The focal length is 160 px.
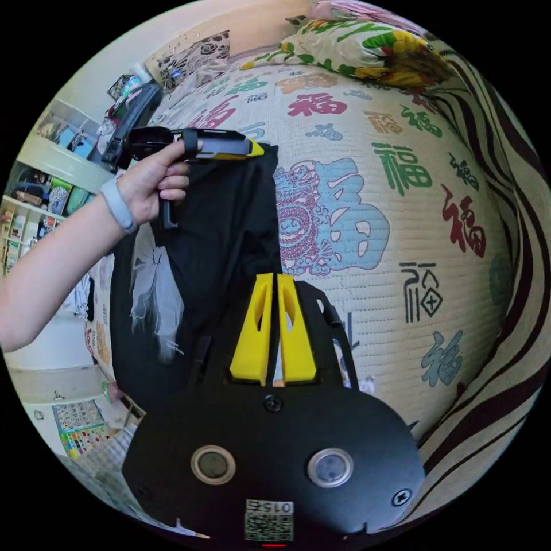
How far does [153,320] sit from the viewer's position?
229mm

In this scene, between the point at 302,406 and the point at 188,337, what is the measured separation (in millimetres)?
214

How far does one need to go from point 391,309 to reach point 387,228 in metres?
0.089

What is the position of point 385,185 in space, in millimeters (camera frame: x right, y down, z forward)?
(137, -119, 155)

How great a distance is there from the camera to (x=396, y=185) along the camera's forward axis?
15.2 centimetres

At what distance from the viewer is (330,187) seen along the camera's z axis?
0.171 meters

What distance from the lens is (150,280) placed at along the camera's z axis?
9.38 inches

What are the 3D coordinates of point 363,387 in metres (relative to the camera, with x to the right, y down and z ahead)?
(0.095, 0.117, 0.140)

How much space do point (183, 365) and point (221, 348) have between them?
20.7cm

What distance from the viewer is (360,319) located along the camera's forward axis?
0.494 feet

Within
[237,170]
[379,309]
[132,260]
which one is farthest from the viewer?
[132,260]

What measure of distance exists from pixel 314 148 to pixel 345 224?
12.9cm

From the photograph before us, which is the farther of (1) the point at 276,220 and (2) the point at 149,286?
(2) the point at 149,286

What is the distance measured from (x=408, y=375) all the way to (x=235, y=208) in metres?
0.299

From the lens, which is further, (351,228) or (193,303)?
(193,303)

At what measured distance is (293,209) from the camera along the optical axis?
180mm

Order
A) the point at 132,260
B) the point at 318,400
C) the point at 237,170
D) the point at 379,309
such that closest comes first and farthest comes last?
the point at 318,400 → the point at 379,309 → the point at 237,170 → the point at 132,260

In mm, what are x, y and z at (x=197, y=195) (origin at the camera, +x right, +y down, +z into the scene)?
(-127, -137, 223)

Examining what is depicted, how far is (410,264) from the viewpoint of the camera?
142mm

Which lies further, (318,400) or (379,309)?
(379,309)

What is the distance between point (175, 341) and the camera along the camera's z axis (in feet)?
0.694

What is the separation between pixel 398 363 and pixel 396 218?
0.163 m

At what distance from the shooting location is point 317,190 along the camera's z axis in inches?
6.87
